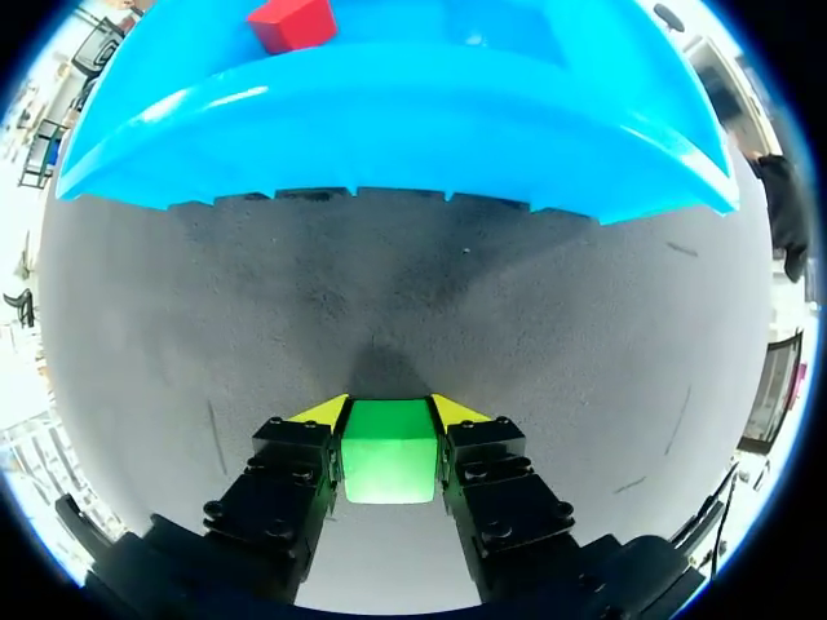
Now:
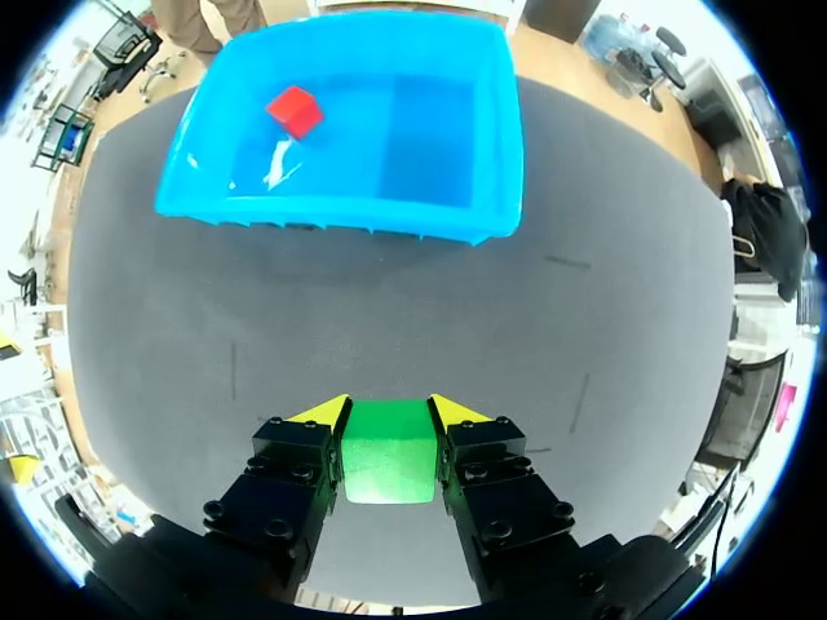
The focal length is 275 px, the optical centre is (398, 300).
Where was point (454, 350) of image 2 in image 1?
[573, 389]
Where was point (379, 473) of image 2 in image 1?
moved
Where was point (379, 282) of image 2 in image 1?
[461, 285]
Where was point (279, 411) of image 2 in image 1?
hidden
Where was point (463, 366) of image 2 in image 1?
[581, 408]
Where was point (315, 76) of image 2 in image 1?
out of view
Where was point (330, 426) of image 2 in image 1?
on the gripper
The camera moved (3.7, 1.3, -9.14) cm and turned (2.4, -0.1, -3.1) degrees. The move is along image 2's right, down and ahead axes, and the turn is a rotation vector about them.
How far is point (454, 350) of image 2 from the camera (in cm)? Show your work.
In image 1: (573, 389)
Lens distortion: too large to triangulate
Estimated depth ≈ 19.0 cm
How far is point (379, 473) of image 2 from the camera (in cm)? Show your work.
In image 1: it moved, so can't triangulate
Estimated depth ≈ 8.0 cm
